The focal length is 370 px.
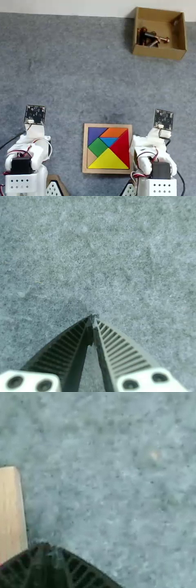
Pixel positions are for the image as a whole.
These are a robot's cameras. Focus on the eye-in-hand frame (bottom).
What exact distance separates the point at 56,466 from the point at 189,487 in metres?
0.050

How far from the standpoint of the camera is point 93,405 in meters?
0.143

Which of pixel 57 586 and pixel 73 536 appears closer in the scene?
pixel 57 586

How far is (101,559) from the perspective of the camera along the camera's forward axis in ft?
0.445

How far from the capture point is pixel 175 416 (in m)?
0.141

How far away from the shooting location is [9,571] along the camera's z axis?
10.8 cm

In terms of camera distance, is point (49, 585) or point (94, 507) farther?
point (94, 507)

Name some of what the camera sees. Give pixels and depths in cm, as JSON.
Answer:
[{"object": "tray", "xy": [8, 502], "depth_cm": 13.1}]

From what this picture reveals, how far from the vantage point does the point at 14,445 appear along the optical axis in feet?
0.469

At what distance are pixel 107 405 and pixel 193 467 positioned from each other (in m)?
0.040

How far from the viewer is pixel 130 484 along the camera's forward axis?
5.45 inches

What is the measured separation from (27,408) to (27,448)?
1.7 centimetres

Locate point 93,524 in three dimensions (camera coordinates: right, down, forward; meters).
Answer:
(-0.002, 0.013, 0.137)

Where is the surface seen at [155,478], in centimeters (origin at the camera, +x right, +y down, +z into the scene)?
(2.1, -0.4, 13.8)

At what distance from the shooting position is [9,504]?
131 mm

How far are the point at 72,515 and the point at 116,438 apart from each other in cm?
3.4

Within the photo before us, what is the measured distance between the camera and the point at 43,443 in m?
0.142
